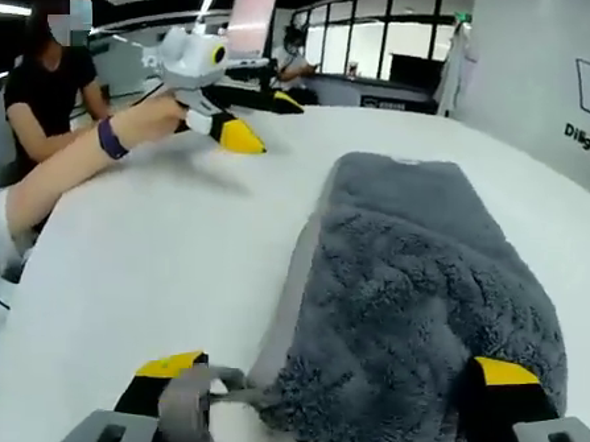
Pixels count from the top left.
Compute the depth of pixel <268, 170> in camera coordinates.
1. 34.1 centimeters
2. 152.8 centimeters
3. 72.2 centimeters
1.
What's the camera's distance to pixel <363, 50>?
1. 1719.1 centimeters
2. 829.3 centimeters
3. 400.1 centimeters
3.
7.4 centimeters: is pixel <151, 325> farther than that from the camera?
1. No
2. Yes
2.
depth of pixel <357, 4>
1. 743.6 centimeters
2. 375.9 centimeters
2.
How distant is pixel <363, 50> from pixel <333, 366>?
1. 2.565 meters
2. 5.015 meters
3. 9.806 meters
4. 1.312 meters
2.
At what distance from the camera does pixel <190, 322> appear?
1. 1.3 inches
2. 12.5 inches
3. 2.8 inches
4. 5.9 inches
4.
